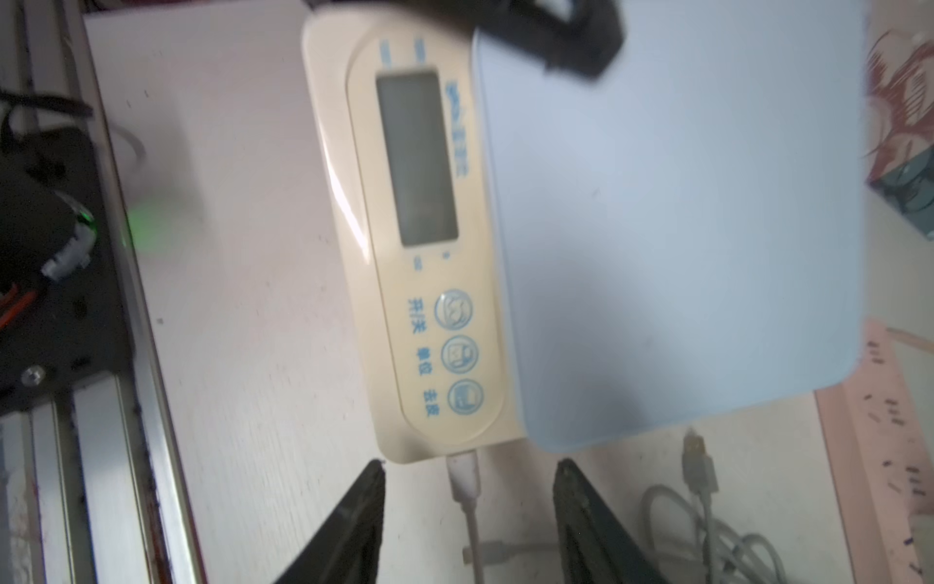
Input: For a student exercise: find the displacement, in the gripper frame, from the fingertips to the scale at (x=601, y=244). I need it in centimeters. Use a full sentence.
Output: The move that takes the tool tip to the scale at (x=601, y=244), in its own frame, is 4.1 cm right, 5.3 cm up and 3.6 cm forward.
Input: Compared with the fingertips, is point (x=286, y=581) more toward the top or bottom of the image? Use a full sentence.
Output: Point (x=286, y=581) is nearer the bottom of the image than the fingertips.
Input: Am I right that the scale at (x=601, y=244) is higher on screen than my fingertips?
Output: Yes.
